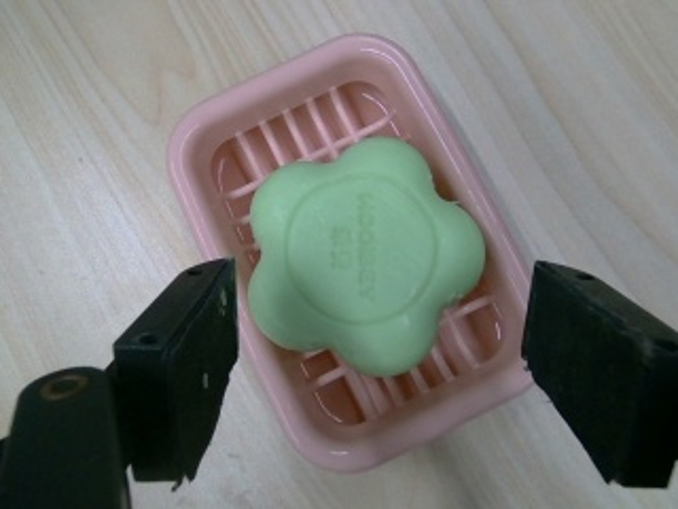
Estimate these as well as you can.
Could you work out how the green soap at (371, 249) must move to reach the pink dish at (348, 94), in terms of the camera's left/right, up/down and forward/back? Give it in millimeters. Left 5 mm / up 52 mm / forward 37 mm
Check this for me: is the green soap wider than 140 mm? No
